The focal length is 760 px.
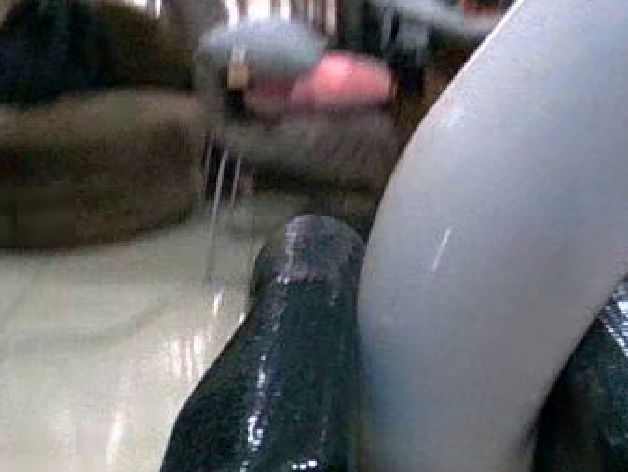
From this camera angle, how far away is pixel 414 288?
6.7 cm

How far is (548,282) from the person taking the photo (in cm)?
6.2

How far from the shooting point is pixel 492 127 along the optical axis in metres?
0.062

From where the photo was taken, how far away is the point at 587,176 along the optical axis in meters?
0.059

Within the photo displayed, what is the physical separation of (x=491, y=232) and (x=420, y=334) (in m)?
0.012

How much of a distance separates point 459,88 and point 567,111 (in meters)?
0.012

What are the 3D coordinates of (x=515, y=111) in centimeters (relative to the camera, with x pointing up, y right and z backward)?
(1.0, 1.7, -6.1)

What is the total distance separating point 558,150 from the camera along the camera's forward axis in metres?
0.059

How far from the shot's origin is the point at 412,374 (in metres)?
0.069

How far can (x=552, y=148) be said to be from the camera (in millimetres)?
59

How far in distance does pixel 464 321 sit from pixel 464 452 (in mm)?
14

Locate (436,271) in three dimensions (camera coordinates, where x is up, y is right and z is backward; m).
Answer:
(-0.003, 0.011, -0.065)

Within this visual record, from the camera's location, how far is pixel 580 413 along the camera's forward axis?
6.4 cm

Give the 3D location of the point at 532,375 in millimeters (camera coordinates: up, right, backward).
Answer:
(-12, 19, -66)

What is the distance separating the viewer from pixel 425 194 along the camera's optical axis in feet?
0.215

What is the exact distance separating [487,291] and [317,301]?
0.058ft
